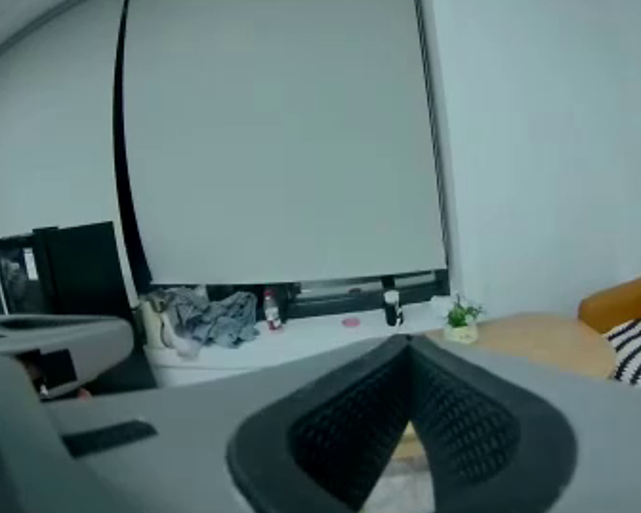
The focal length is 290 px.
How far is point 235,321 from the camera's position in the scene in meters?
1.513

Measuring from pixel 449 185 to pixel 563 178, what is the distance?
566 millimetres

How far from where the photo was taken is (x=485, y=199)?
1.060 m

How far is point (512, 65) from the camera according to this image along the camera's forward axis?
88.7 centimetres

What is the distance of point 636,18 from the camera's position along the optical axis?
502 millimetres

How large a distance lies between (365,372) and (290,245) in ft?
4.528

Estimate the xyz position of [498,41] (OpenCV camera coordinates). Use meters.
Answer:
(0.745, -0.951, 0.869)

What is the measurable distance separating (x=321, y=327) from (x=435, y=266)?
0.652 m

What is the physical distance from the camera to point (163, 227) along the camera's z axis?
1.639 meters

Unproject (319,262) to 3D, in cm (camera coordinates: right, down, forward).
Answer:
(-0.5, 2.8, 144.0)

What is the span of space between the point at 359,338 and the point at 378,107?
3.539 feet

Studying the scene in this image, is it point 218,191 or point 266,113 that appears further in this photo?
point 218,191

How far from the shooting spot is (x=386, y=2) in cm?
106.4

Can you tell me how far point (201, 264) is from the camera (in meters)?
1.624

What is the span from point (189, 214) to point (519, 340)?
1.647 m

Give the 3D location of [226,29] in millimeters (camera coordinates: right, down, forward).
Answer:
(-584, -1153, 1277)

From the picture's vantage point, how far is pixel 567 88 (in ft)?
2.786

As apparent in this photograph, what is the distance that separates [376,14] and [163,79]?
4.027 ft

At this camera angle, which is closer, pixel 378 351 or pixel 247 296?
pixel 378 351

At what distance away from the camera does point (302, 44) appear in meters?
1.210

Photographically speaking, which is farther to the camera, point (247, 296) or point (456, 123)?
point (247, 296)
